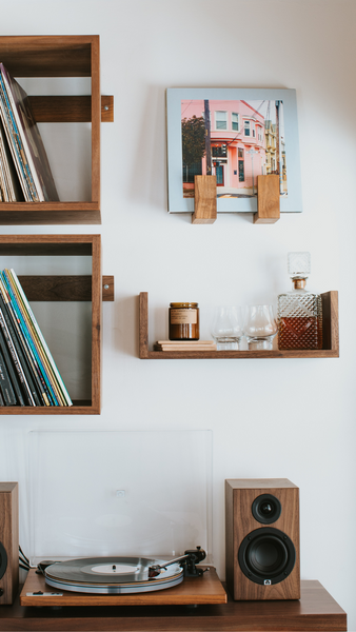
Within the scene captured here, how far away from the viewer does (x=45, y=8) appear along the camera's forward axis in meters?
1.59

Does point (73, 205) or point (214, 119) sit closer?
point (73, 205)

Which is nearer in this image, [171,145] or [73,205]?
[73,205]

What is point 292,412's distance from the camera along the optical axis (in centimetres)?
159

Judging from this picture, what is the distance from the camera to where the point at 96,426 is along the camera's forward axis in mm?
1557

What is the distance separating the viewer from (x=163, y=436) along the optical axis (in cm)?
155

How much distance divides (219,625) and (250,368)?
27.6 inches

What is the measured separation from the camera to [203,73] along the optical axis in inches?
63.4

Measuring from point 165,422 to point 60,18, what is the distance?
131 cm

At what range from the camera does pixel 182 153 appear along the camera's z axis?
5.14 feet

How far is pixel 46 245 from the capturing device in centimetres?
137

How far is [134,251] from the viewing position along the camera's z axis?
5.20ft

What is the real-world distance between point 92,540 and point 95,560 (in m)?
0.09

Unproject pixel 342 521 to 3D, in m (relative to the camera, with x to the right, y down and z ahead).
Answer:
(0.51, 0.64, 1.57)

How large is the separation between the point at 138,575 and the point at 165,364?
58 cm

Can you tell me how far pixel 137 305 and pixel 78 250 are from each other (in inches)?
10.6

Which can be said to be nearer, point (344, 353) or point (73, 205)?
point (73, 205)

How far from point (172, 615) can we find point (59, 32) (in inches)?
67.1

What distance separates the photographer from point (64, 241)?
1.33 m

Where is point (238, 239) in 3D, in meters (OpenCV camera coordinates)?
(0.19, -0.24, 1.60)

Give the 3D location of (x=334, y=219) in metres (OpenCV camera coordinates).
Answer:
(0.50, -0.31, 1.62)
